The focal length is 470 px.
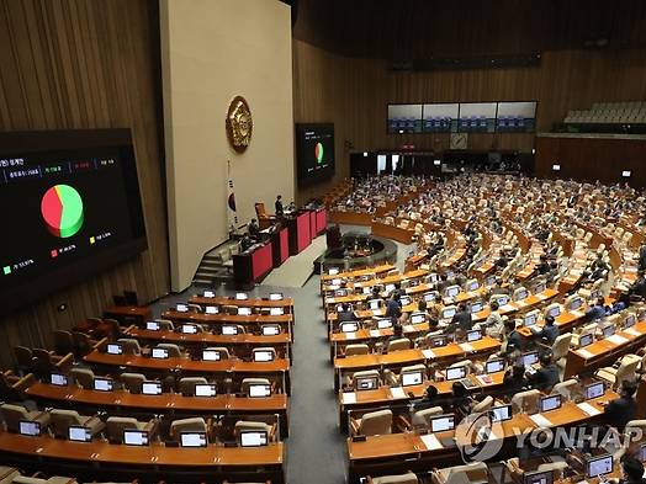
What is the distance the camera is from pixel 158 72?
1518 centimetres

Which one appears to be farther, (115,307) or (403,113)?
(403,113)

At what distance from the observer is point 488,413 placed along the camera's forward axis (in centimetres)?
697

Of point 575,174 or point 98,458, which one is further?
point 575,174

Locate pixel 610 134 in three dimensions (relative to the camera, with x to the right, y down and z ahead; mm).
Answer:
(18104, -6745, 28850)

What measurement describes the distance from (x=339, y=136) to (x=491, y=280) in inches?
909

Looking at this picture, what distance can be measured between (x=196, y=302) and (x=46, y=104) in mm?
6190

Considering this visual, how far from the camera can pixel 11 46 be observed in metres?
10.7

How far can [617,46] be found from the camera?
31.2 metres

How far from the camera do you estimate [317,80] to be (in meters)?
30.0

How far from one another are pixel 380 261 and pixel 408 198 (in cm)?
1095

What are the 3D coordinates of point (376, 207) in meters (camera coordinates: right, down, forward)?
(3.12, -2.00, 27.21)

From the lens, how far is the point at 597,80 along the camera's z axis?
32.5 metres

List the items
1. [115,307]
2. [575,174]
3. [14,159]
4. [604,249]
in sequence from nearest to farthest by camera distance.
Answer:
[14,159] < [115,307] < [604,249] < [575,174]

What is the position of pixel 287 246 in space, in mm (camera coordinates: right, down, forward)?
(-1450, 206, 19779)

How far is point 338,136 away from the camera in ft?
113

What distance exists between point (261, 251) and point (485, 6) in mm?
28400

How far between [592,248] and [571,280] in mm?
6740

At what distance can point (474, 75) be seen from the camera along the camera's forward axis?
3548cm

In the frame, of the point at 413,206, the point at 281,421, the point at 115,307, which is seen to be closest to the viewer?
the point at 281,421

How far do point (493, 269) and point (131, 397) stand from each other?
11.6m

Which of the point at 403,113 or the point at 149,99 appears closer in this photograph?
the point at 149,99

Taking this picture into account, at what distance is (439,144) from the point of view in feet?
122
